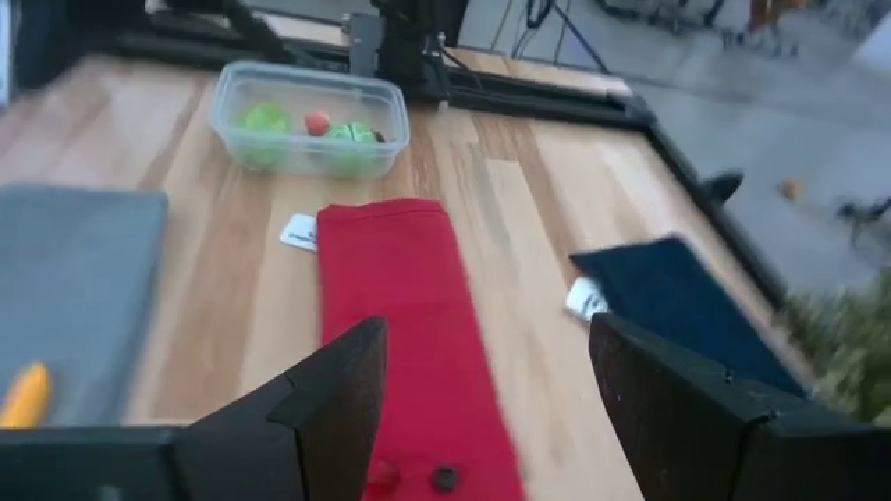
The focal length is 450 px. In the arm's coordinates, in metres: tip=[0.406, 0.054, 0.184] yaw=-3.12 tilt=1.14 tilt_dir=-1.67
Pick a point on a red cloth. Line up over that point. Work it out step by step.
Red cloth: at (391, 270)
Going straight down, the gripper lands: below the image
Error right in the image ≈ -0.007 m
Error up in the image ≈ 0.179 m
Image right, in the arm's axes = (cos(yaw), sin(yaw)) = (cos(-3.12), sin(-3.12)) = (-1.000, -0.022)
Image up, in the arm's axes = (-sin(yaw), cos(yaw)) = (0.022, -1.000)
Move = error right * image right + error up * image up = -0.007 * (-1.000, -0.022) + 0.179 * (0.022, -1.000) = (0.011, -0.179) m
New position = tip + move = (0.406, 0.054) + (0.011, -0.179) = (0.417, -0.125) m
Length of the move = sqrt(0.011^2 + (-0.179)^2) = 0.179 m
Lined up before the move (within 0.02 m)? 0.179 >= 0.02, so no
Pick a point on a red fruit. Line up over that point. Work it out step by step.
Red fruit: at (316, 120)
Going straight down, the gripper lands: below the image
Error right in the image ≈ -0.098 m
Error up in the image ≈ 0.336 m
Image right, in the arm's axes = (cos(yaw), sin(yaw)) = (cos(-3.12), sin(-3.12)) = (-1.000, -0.022)
Image up, in the arm's axes = (-sin(yaw), cos(yaw)) = (0.022, -1.000)
Move = error right * image right + error up * image up = -0.098 * (-1.000, -0.022) + 0.336 * (0.022, -1.000) = (0.105, -0.334) m
New position = tip + move = (0.406, 0.054) + (0.105, -0.334) = (0.511, -0.280) m
Length of the move = sqrt(0.105^2 + (-0.334)^2) = 0.350 m
Lined up before the move (within 0.02 m)? 0.350 >= 0.02, so no
